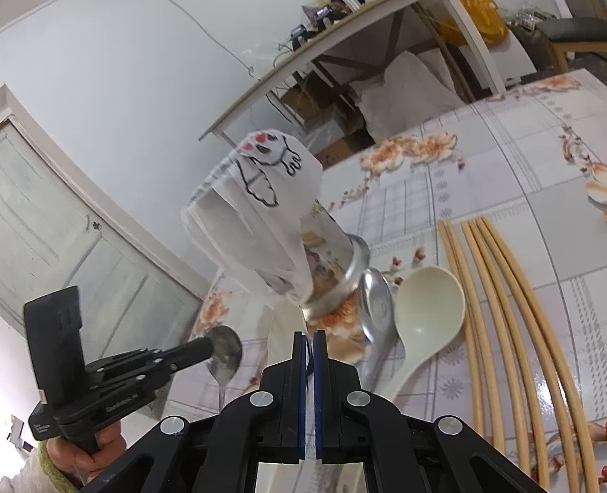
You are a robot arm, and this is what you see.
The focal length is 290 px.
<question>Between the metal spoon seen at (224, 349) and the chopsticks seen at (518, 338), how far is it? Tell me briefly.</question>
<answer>Just about 0.7 ft.</answer>
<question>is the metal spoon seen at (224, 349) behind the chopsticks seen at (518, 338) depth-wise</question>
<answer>yes</answer>
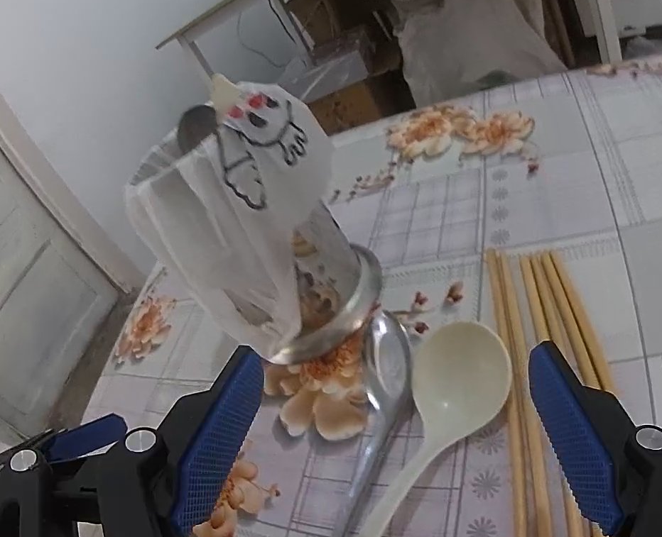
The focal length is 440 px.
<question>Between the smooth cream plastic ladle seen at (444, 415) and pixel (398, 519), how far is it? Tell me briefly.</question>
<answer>Just about 0.2 ft.</answer>
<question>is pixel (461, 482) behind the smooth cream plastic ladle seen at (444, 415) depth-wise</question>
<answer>no</answer>
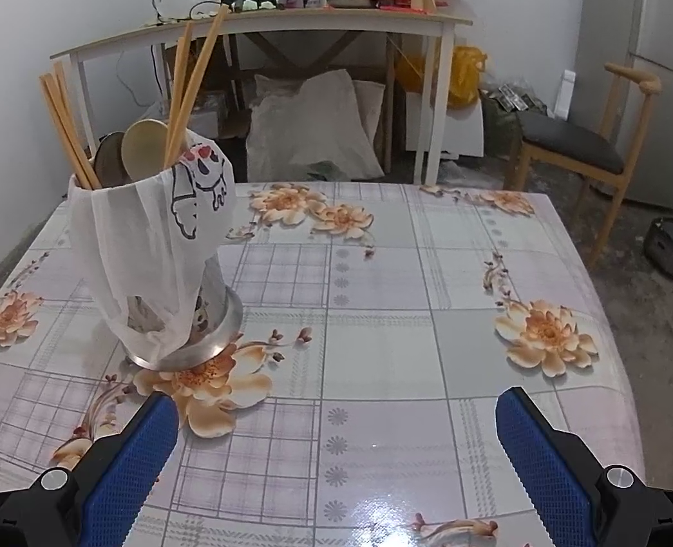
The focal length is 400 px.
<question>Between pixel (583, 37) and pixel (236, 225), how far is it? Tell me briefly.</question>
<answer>Just about 7.2 ft.</answer>
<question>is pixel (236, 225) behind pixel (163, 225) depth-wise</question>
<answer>yes</answer>
